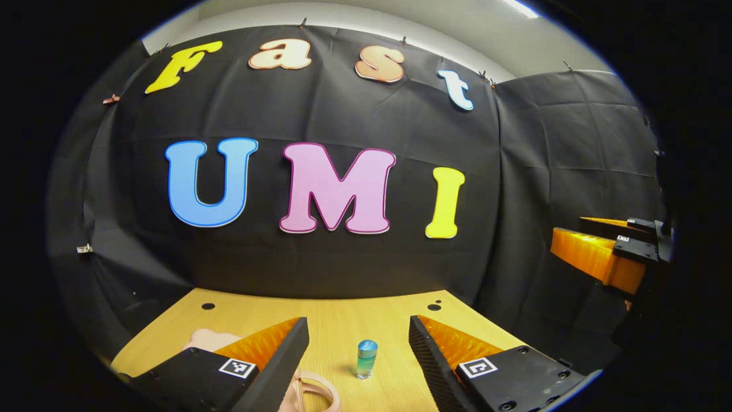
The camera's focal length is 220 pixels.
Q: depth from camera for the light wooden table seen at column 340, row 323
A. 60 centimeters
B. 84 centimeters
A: A
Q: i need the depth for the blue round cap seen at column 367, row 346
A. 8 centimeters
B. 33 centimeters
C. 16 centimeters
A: B
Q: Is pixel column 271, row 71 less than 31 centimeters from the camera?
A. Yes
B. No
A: B
